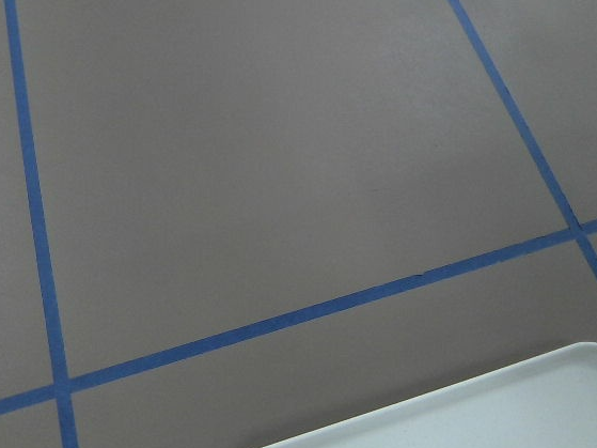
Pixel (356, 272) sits 37.4 cm from the camera.
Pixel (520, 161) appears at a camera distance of 41.4 cm.
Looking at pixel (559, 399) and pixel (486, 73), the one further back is pixel (486, 73).
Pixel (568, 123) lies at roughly 42.9 cm from the camera.
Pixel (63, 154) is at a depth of 40.3 cm.
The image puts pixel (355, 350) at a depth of 35.3 cm.
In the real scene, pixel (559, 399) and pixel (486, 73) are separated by 27.7 cm, point to point.
